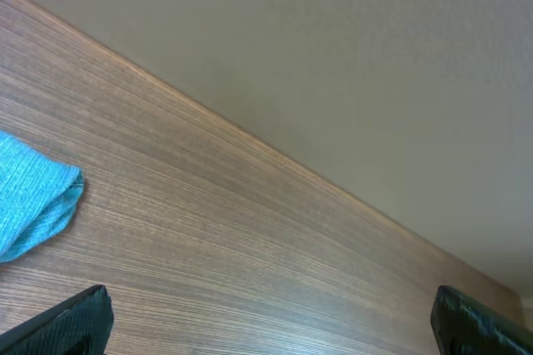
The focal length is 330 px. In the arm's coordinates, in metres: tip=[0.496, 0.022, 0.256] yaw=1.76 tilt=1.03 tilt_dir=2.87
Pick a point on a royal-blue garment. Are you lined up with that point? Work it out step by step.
Royal-blue garment: pixel (13, 190)
Where the gripper would land if it went straight down: (90, 319)
Offset right in the image ≈ -0.080 m
Offset up in the image ≈ 0.087 m
Image right, in the arm's axes = (cos(yaw), sin(yaw)) = (cos(1.76), sin(1.76)) = (-0.188, 0.982)
Image up, in the arm's axes = (-sin(yaw), cos(yaw)) = (-0.982, -0.188)
Move = offset right × image right + offset up × image up = -0.080 × (-0.188, 0.982) + 0.087 × (-0.982, -0.188) = (-0.070, -0.095) m
New position = tip + move = (0.496, 0.022) + (-0.070, -0.095) = (0.426, -0.073) m
Length of the move = √((-0.070)² + (-0.095)²) = 0.118 m
Lined up (within 0.02 m)? 0.118 ≥ 0.02, so no
